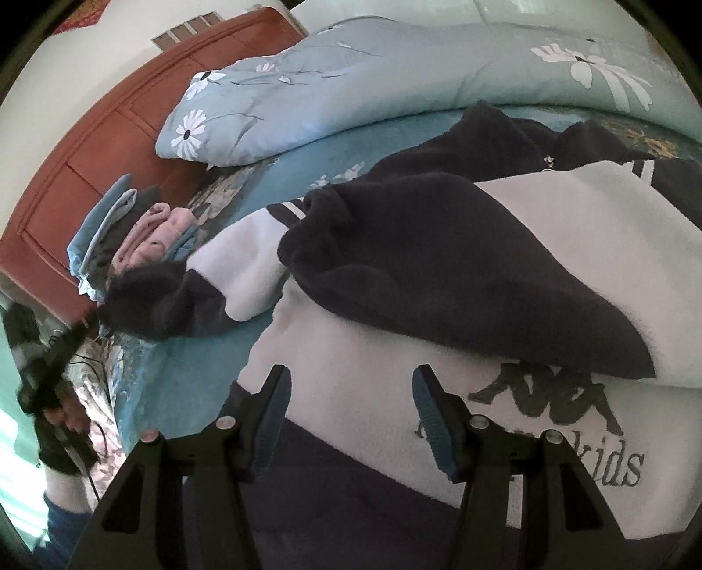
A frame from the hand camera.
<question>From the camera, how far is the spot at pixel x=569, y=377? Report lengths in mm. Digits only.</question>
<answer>94</answer>
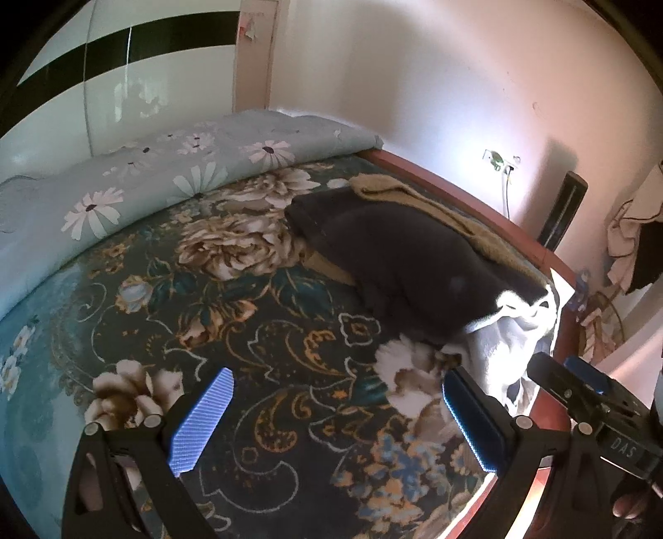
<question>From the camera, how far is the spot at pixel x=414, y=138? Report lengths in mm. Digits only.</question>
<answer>1647</answer>
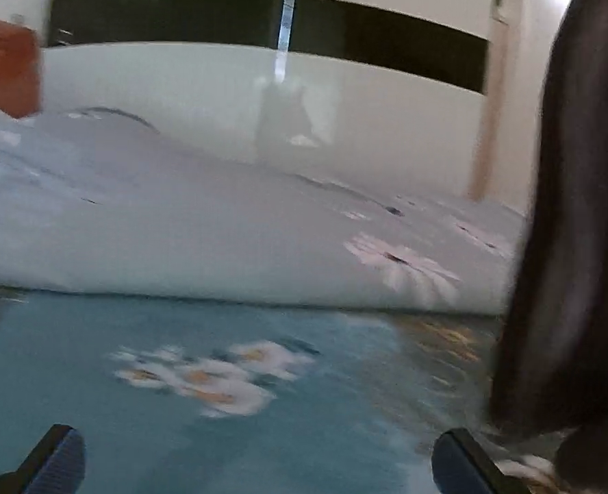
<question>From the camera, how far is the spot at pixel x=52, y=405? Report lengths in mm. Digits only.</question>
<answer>345</answer>
